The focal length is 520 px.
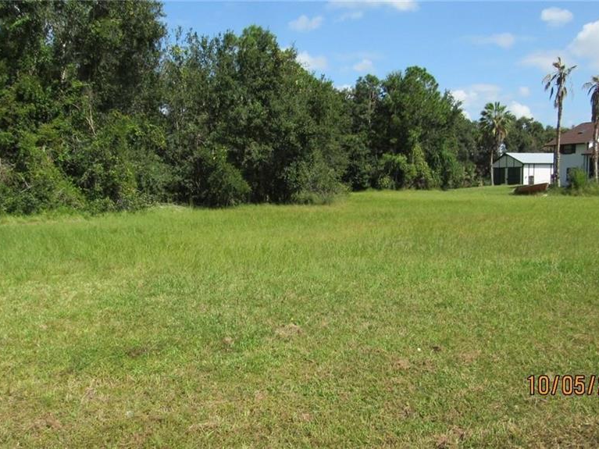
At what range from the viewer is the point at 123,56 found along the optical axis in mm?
22599

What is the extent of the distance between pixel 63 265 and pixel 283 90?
756 inches

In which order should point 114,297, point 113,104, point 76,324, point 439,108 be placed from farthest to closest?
point 439,108 > point 113,104 > point 114,297 > point 76,324

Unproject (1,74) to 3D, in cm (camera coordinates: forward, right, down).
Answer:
(1964, -1140, -573)

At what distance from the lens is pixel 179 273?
831 centimetres

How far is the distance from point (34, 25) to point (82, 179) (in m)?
6.16

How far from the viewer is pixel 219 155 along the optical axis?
25.3m

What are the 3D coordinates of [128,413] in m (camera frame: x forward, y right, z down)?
(3.68, -1.22, 1.35)

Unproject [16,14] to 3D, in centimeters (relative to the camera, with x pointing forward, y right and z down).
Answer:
(1985, -1094, -811)

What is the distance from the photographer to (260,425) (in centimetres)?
352

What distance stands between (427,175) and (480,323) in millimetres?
43766

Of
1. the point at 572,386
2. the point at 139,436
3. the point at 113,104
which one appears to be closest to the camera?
the point at 139,436

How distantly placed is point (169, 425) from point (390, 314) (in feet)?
10.3

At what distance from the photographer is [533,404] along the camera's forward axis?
376 cm

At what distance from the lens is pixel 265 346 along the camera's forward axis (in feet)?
16.3

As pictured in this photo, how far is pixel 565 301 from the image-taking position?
6.42 meters

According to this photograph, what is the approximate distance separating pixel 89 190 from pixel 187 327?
55.6 ft

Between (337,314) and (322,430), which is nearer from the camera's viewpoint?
(322,430)

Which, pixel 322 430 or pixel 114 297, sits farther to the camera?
pixel 114 297

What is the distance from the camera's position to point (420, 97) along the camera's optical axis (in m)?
46.9

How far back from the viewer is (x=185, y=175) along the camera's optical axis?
2633cm

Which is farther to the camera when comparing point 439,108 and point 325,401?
point 439,108

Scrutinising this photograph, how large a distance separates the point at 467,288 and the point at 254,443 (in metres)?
4.66
